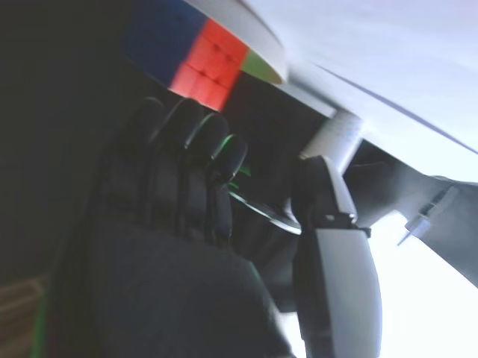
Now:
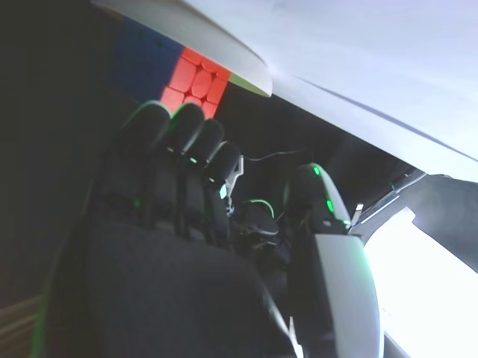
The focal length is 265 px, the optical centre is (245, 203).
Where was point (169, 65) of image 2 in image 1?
[186, 40]
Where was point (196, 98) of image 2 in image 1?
[209, 78]
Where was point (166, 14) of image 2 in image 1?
out of view
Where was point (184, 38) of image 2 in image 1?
[209, 10]
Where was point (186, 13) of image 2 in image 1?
out of view
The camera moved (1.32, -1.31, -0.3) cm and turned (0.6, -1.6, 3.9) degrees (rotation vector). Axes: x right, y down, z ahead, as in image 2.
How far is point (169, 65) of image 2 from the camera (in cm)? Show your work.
Same point in image 1: (186, 40)
Lens distortion: too large to triangulate
Depth ≈ 22.6 cm
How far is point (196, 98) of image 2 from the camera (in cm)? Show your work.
Same point in image 1: (209, 78)
Lens distortion: small
With the camera's turn undone = (209, 78) rotated by (-0.6, 1.6, -3.9) degrees = (208, 84)
Disparity in y = 84 − 98 = -14 px
Pixels from centre = 84 − 203 = -119 px
Depth = (focal length × move down − pixels from centre × move ahead) / disparity = (265 × (-1.31) − (-119) × (-0.3)) / (-14) = (-347.15 − 35.7) / (-14) = -382.85 / (-14) = 27.3 cm
